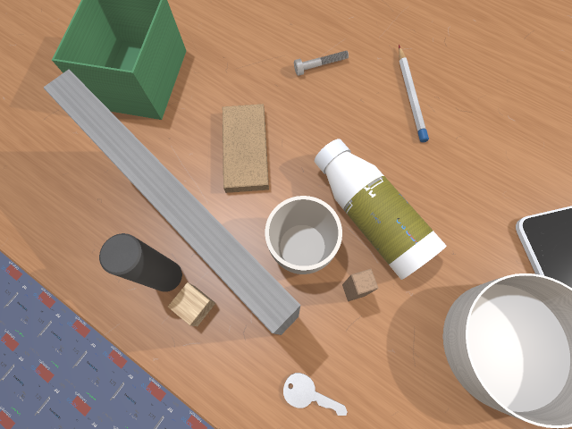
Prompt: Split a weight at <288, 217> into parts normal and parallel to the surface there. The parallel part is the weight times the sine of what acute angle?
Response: 80 degrees

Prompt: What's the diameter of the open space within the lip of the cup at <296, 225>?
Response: 5.1 cm

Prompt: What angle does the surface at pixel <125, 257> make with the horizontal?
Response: 0 degrees

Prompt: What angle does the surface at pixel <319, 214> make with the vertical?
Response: 6 degrees

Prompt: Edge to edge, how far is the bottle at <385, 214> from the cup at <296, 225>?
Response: 1.7 cm

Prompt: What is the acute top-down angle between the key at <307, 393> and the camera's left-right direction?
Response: 33 degrees

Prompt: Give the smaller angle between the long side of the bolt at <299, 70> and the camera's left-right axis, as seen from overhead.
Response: 17 degrees

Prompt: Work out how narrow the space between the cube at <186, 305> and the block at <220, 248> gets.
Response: 2.0 cm

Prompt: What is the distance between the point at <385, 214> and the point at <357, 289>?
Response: 6.4 cm

